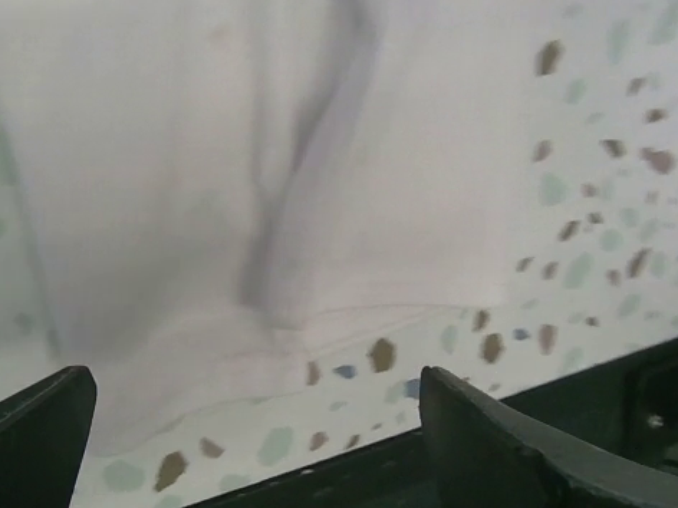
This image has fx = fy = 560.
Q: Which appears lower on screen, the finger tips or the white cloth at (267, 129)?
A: the finger tips
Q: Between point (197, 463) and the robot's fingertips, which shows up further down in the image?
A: point (197, 463)
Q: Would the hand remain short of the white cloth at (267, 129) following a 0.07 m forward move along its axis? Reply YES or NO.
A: YES
